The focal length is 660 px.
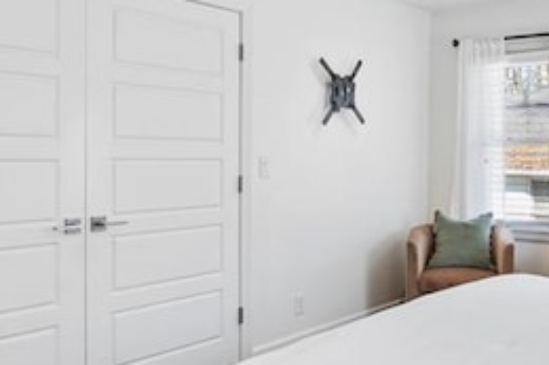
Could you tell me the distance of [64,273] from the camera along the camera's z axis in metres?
3.20

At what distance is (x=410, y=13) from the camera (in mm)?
4986

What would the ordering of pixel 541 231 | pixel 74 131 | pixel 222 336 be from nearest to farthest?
pixel 74 131
pixel 222 336
pixel 541 231

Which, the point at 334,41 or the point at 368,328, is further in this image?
the point at 334,41

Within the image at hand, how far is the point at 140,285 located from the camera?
3.48 m

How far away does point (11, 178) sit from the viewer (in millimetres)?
3022

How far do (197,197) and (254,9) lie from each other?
114 cm

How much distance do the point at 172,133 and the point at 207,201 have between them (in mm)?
431

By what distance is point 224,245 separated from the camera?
386 cm

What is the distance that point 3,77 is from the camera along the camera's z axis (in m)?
2.98

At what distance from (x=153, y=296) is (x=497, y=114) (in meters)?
2.78

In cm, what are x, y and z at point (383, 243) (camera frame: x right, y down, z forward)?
(82, 46, 489)

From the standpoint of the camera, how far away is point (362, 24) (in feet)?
15.1

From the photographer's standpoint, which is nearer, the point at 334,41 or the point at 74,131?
the point at 74,131

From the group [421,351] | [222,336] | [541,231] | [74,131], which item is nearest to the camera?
[421,351]

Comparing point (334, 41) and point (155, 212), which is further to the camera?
point (334, 41)

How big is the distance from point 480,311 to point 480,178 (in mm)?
2769

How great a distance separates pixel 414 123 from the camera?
16.7ft

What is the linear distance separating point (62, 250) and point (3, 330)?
39 cm

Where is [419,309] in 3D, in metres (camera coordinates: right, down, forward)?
(0.52, 0.45, 2.32)

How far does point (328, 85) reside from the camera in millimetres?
4398

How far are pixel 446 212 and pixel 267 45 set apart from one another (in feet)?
6.67

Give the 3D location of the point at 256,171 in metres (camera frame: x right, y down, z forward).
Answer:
(-0.08, -0.06, 3.98)
